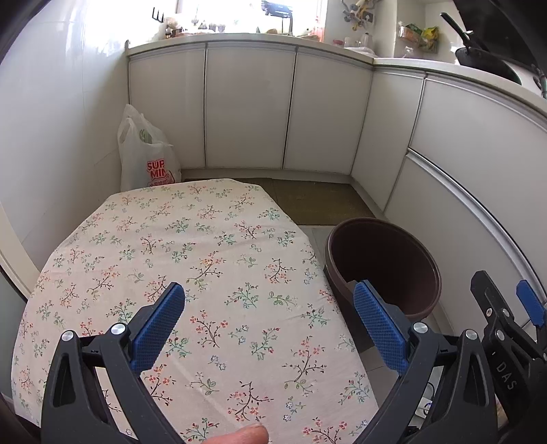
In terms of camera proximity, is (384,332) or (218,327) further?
(218,327)

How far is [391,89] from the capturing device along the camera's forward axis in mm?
661

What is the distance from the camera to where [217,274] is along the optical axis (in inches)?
13.15

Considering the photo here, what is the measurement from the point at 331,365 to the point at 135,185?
37.22 inches

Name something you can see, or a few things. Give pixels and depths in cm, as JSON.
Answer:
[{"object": "floral-covered table", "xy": [204, 256], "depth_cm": 35.9}, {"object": "flowery cloth", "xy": [191, 273], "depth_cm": 32.8}, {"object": "white plastic bag", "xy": [145, 157], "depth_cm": 75.1}]

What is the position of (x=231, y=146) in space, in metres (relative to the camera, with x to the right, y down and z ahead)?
(-0.187, -0.392, 0.981)

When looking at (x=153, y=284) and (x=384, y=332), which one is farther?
(x=153, y=284)

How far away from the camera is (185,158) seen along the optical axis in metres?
0.985

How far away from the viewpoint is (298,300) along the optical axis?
1.007 ft

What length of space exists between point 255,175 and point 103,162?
772 millimetres

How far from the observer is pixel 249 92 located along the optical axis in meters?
0.814

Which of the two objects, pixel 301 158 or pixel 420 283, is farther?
pixel 301 158

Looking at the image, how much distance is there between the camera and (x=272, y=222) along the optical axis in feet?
1.483

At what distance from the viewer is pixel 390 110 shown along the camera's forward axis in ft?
2.311

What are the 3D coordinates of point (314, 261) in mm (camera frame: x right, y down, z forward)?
(81, 65, 375)

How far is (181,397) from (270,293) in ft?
0.668

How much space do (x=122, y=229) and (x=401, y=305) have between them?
67.7 cm

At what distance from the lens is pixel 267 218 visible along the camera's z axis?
46.1cm
